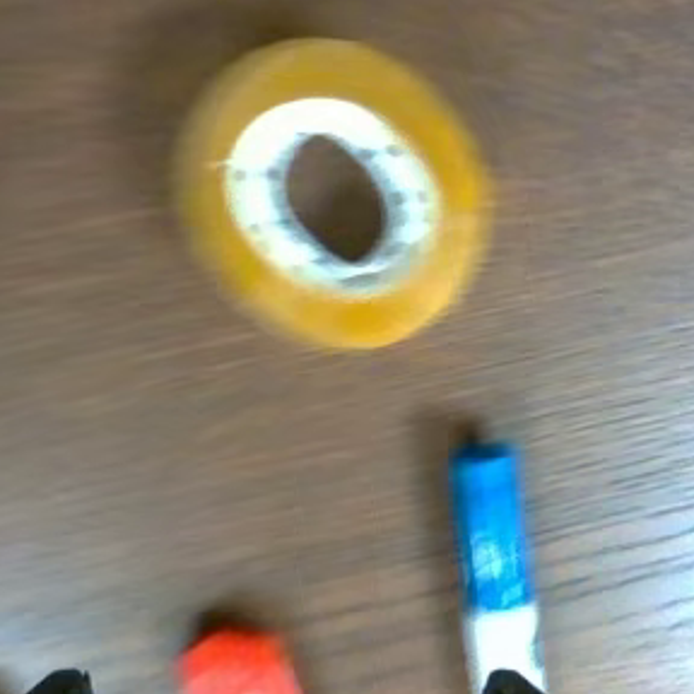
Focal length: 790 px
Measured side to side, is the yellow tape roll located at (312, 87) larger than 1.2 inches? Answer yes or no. yes
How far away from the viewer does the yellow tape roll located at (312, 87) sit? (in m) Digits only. 0.140
